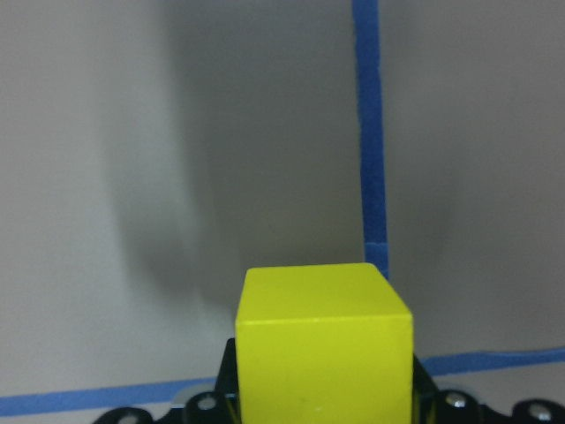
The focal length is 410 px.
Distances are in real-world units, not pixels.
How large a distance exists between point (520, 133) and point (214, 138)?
0.413 feet

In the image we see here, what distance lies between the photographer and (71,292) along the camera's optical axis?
6.87 inches

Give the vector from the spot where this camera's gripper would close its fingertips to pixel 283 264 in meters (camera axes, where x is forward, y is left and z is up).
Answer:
(0.015, 0.013, 0.036)

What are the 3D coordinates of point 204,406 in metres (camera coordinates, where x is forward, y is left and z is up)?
(0.109, 0.021, -0.051)

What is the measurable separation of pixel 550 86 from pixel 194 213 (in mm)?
155

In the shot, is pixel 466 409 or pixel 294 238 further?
pixel 294 238

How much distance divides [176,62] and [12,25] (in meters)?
0.06

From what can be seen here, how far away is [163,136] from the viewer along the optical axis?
164 mm

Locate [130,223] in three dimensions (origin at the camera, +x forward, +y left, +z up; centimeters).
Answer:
(17.0, 6.4, -0.4)

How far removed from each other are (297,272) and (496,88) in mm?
110

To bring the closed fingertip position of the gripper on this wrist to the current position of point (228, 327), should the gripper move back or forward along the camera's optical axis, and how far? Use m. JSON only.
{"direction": "forward", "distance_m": 0.020}

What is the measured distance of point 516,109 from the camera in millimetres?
168

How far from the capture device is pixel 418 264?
178 mm

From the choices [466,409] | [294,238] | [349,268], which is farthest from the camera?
[294,238]

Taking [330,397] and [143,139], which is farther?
[143,139]

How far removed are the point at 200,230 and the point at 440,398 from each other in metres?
0.11

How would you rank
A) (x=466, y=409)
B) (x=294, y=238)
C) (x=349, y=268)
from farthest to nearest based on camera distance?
(x=294, y=238) > (x=349, y=268) > (x=466, y=409)

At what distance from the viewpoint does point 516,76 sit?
6.51 inches

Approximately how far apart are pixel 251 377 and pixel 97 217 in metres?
0.10

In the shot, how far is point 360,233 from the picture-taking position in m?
0.17

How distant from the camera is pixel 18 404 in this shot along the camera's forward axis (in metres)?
0.18

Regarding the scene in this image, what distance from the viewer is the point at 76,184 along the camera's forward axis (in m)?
0.17

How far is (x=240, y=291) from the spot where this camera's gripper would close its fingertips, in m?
0.04

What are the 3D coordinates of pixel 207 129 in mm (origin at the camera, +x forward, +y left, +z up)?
(165, 31, 34)

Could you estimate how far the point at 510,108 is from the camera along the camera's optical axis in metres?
0.17

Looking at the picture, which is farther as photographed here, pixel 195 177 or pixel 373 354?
pixel 195 177

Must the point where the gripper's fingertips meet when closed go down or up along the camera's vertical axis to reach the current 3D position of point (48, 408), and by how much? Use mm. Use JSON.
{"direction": "down", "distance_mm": 30}
